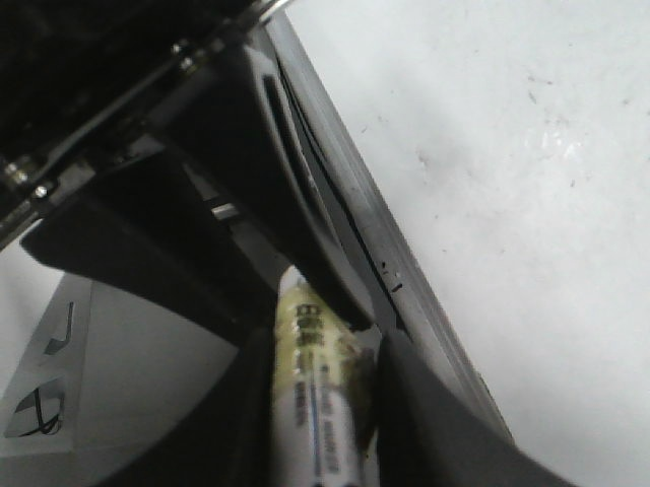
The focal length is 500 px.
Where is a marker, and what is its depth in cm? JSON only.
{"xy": [310, 406], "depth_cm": 8.4}
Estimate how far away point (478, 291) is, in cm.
21.0
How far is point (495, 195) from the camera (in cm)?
21.0
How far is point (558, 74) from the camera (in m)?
0.197
